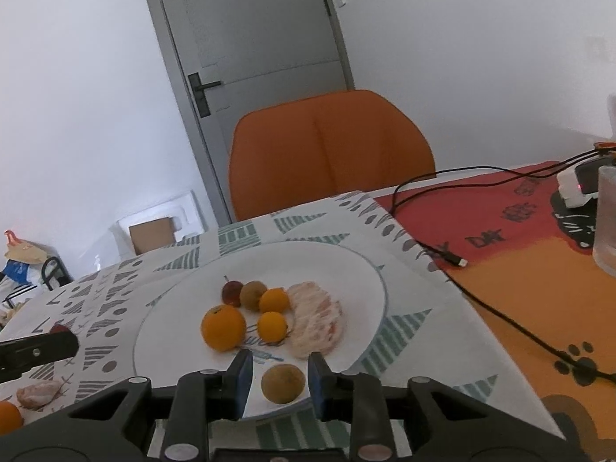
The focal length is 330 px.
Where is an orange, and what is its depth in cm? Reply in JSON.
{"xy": [224, 323], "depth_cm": 26.2}
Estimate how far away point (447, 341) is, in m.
0.219
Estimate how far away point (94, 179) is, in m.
1.533
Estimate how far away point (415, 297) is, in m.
0.267
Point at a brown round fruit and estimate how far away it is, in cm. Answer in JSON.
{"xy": [253, 291], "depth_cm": 30.2}
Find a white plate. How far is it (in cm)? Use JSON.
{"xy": [170, 346], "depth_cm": 27.0}
